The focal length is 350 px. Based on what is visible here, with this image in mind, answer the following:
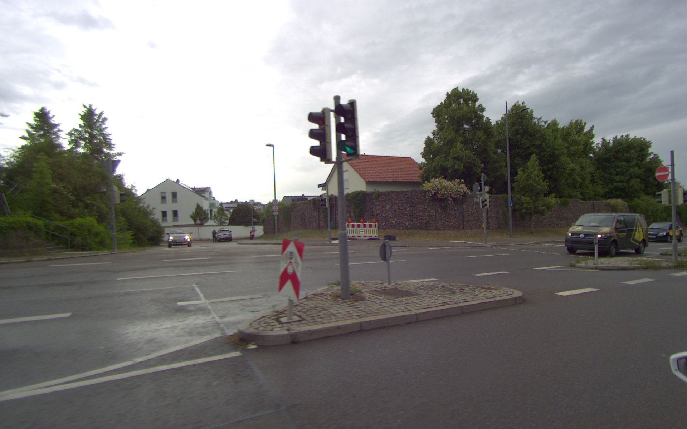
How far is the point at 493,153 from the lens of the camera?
114 feet

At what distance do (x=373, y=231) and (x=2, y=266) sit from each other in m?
19.3

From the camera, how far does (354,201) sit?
27.3m

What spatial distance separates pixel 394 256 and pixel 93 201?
60.6ft

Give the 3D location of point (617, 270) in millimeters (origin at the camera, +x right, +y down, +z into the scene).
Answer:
(8124, 1549, 10537)

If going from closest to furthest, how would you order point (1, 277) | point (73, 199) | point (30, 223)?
point (1, 277), point (30, 223), point (73, 199)

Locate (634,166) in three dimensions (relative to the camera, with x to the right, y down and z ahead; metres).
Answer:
(38.52, -6.56, 47.08)

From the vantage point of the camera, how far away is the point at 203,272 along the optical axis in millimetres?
9387

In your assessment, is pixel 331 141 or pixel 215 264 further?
pixel 215 264

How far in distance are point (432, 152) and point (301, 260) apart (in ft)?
109

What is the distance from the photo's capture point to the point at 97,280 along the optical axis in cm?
813

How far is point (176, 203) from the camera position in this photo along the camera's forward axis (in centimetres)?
5866

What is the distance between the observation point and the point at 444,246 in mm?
17864

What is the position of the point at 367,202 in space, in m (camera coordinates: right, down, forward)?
(1.60, -1.07, 26.83)

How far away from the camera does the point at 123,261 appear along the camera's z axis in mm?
10978

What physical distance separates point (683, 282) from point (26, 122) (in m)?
56.1

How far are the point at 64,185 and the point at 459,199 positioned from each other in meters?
27.0

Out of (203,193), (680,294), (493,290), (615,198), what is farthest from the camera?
(203,193)

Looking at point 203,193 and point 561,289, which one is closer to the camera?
point 561,289

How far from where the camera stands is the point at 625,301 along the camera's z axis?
6683 millimetres

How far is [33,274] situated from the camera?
885 centimetres

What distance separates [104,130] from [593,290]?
48399mm

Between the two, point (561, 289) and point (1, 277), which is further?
point (1, 277)
